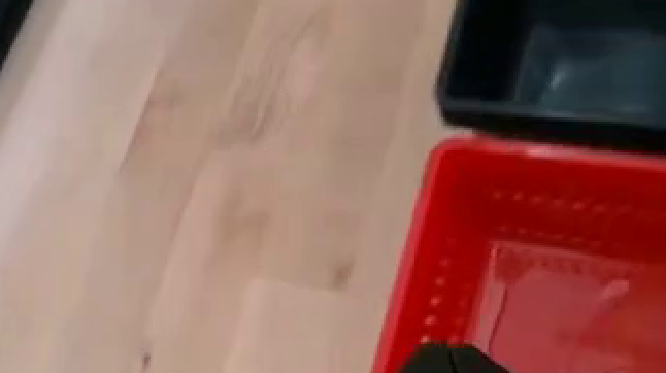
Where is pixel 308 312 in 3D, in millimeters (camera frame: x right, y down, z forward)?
(-10, 55, 287)

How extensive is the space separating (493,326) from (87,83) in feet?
0.884

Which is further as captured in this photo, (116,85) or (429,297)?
(116,85)

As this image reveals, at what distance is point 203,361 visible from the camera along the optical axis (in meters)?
0.294

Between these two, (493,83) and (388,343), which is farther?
(493,83)

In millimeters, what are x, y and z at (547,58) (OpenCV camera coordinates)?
(96, -56, 299)

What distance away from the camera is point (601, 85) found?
28.4cm

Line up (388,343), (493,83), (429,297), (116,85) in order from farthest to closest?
(116,85) > (493,83) > (429,297) > (388,343)

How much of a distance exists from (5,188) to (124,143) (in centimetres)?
7.5

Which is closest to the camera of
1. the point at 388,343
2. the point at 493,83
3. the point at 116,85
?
the point at 388,343

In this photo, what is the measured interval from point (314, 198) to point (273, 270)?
0.038 m

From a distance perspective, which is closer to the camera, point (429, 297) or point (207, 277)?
point (429, 297)

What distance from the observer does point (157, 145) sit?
1.171 ft

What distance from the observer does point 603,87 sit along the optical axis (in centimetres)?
28.3

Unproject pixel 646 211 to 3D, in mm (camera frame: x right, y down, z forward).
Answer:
(101, 8, 208)

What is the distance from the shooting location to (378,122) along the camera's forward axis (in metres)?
0.318

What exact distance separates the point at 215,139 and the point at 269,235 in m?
0.065

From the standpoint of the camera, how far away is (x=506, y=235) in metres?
0.251

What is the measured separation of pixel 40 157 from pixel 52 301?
0.288ft

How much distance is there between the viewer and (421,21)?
0.336m

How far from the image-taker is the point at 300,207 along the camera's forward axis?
312 mm

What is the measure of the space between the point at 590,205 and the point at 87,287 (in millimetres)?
239

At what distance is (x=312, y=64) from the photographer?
347 millimetres
